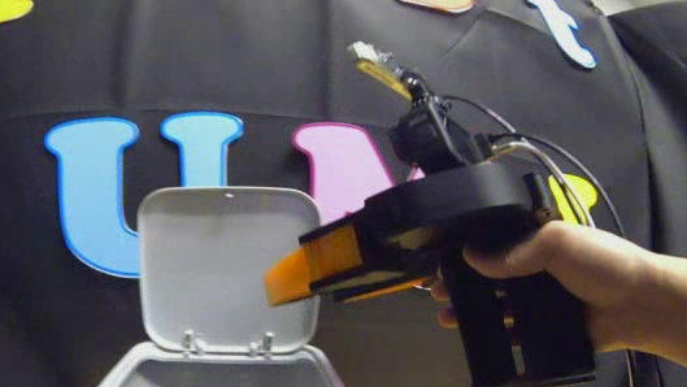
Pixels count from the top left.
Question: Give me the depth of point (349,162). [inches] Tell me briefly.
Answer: 27.8 inches.

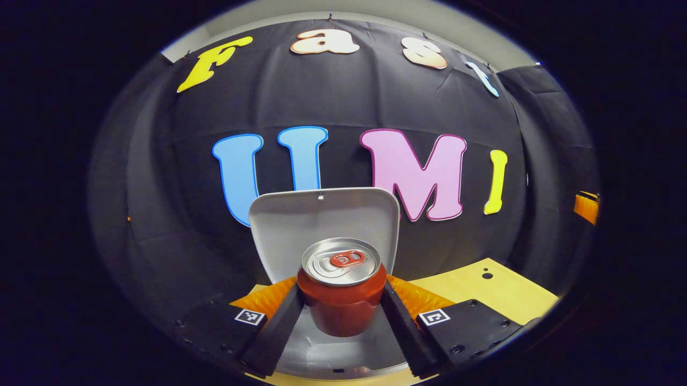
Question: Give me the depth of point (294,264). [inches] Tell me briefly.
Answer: 8.9 inches.

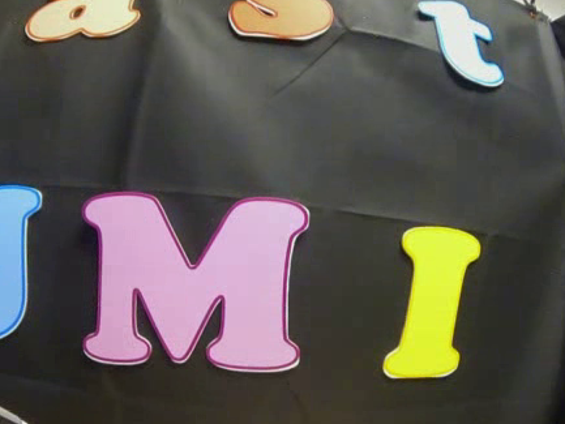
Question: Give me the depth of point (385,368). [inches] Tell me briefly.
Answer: 26.3 inches.

